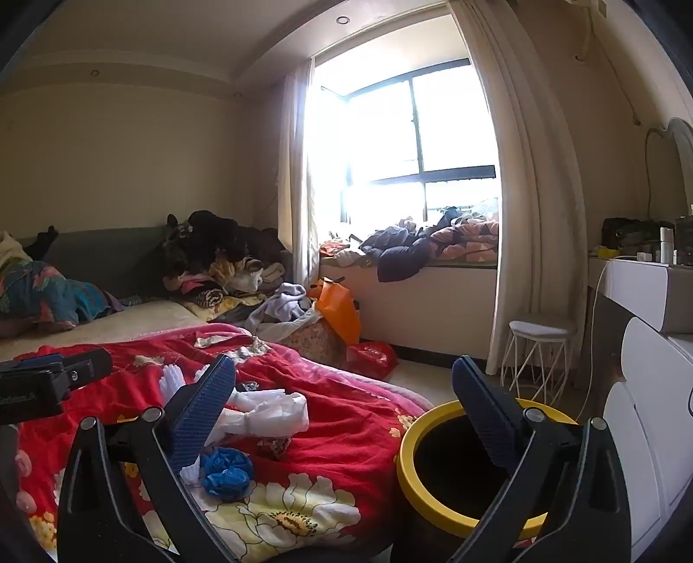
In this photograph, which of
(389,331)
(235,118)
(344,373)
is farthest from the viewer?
(235,118)

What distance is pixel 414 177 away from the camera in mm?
2287

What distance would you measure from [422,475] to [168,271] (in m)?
2.04

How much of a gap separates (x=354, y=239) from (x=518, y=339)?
63.49 inches

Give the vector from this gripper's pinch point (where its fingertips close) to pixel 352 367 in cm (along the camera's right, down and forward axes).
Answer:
(4.9, 49.2, 150.3)

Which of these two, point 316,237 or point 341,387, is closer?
point 341,387

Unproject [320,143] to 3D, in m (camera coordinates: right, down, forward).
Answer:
(-0.236, -1.383, 2.336)

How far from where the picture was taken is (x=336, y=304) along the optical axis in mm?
1704

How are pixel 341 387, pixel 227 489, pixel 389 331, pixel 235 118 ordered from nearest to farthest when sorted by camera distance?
1. pixel 227 489
2. pixel 341 387
3. pixel 389 331
4. pixel 235 118

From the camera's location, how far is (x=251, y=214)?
110.20 inches

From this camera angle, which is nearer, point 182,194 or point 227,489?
point 227,489

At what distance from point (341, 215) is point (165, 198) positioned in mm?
1816

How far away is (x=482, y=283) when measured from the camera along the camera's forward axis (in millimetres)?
1382

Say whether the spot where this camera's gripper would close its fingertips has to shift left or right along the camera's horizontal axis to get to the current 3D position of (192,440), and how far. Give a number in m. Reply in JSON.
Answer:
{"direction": "left", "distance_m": 0.053}

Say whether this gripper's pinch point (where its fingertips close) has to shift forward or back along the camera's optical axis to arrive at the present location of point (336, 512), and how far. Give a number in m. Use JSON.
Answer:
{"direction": "forward", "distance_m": 0.066}

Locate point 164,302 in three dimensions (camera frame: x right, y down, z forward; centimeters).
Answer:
(-128.9, 12.6, 158.6)

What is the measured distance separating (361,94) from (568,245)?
270.1 centimetres

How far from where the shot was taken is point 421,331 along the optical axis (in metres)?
1.68

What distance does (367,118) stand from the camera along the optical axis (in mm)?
2536

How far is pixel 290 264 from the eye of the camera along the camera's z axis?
6.929 feet

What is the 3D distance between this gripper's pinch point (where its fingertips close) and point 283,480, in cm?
22.6

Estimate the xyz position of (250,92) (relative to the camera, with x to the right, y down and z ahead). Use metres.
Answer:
(-1.077, -2.200, 2.309)

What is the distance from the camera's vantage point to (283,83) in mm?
2201

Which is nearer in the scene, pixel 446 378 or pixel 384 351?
pixel 446 378

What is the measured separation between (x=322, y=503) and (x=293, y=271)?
1972mm

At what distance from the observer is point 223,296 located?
1.77 meters

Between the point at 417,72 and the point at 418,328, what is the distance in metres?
2.49
